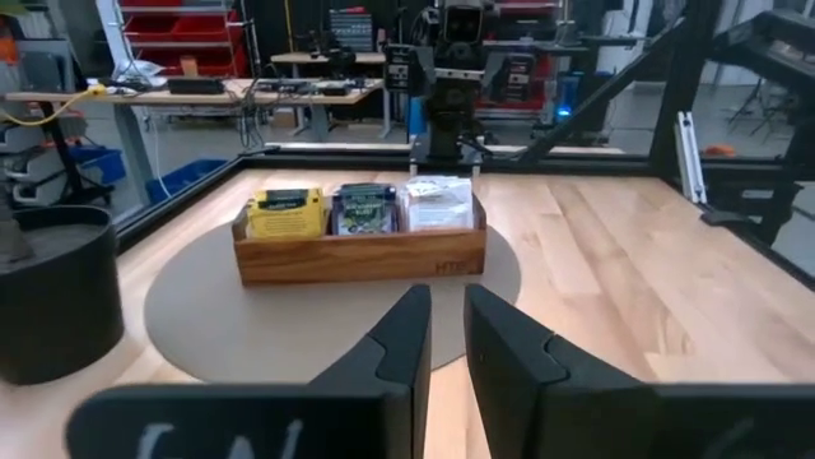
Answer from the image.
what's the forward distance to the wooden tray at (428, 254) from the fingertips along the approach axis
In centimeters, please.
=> about 27.7 cm
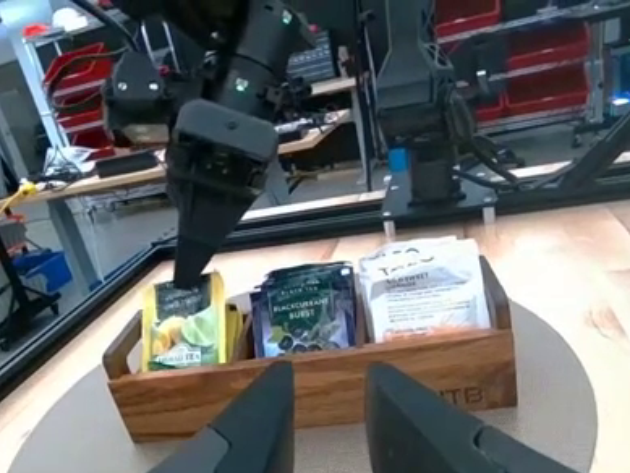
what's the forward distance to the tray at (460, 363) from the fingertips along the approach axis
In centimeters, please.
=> about 16.0 cm
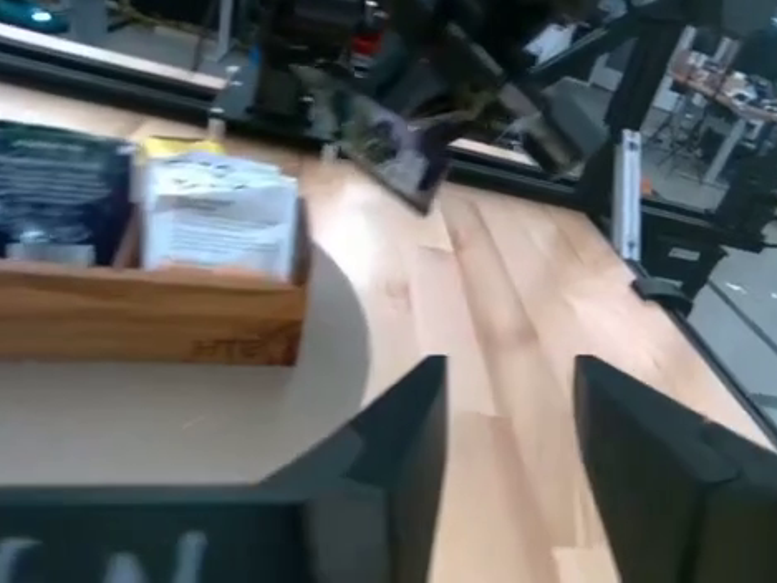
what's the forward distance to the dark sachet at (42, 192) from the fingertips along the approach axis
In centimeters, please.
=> about 15.3 cm
